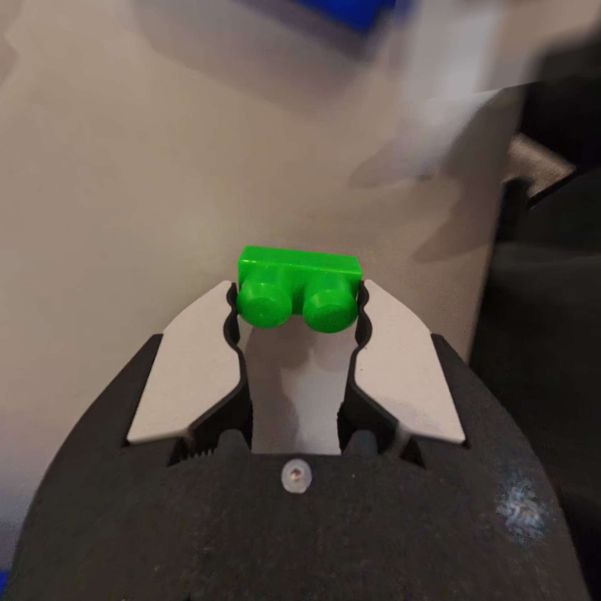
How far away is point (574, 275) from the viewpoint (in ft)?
0.626

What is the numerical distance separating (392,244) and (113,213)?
222 mm

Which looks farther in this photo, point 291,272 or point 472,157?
point 472,157

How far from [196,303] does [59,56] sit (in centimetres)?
26.5

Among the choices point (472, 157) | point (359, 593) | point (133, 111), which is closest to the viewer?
point (359, 593)

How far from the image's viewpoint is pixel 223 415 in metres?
0.067

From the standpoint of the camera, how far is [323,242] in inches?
8.23

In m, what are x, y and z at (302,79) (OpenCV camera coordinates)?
(0.002, -0.202, 0.231)

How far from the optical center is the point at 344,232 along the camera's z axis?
0.698 ft

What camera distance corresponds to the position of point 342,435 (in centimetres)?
18.8

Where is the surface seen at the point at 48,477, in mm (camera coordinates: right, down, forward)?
(-52, 37, 52)

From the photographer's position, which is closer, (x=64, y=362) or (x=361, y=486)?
(x=361, y=486)

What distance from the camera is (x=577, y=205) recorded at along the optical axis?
0.219 meters

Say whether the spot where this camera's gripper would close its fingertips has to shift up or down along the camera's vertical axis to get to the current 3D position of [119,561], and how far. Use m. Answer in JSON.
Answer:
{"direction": "down", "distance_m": 0.050}

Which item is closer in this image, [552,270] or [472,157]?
[552,270]

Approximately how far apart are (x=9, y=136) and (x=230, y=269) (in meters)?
0.189

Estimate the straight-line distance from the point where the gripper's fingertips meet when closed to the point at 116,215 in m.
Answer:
0.155

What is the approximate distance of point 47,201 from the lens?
0.184 metres

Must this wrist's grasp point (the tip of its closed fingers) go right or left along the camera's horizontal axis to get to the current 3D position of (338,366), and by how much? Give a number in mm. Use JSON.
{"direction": "right", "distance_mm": 31}

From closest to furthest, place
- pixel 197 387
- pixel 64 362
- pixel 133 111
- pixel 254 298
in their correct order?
1. pixel 197 387
2. pixel 254 298
3. pixel 64 362
4. pixel 133 111

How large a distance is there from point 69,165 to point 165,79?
105 millimetres

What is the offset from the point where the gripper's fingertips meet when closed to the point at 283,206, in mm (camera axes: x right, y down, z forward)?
(-13, -69, 66)

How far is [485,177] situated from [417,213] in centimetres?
8.4

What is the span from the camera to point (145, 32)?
0.708 feet

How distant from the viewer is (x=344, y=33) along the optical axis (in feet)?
0.805

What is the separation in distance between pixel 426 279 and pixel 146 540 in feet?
0.747

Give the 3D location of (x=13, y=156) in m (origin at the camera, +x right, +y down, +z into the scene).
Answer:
(-0.211, -0.106, 0.185)
